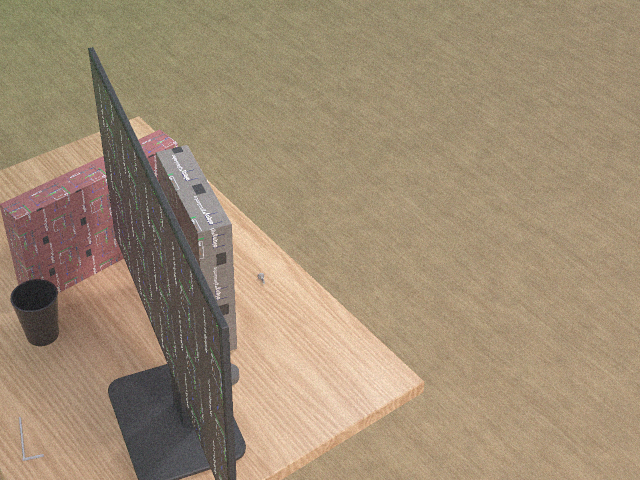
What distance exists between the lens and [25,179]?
2.096 m

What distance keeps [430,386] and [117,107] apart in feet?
5.234

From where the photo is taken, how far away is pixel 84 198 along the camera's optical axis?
1787mm

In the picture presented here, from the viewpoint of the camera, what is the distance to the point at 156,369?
1727mm

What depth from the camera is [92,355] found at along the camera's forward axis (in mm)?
1760

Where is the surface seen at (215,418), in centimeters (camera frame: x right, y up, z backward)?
(-12.7, -21.8, -129.4)

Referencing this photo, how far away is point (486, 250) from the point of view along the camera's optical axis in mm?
3198

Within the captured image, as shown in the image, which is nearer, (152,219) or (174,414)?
(152,219)

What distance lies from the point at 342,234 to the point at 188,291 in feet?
6.562

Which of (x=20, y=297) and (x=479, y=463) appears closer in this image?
(x=20, y=297)

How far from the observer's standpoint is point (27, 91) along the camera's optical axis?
148.12 inches

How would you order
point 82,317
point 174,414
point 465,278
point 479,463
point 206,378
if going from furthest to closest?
point 465,278, point 479,463, point 82,317, point 174,414, point 206,378

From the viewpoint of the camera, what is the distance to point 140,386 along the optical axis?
1.700 metres

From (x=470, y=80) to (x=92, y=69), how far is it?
8.293ft

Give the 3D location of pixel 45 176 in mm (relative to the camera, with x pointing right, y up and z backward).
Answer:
(-544, 126, -2105)

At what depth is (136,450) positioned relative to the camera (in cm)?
160.8

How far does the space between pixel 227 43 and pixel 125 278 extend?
228.1cm
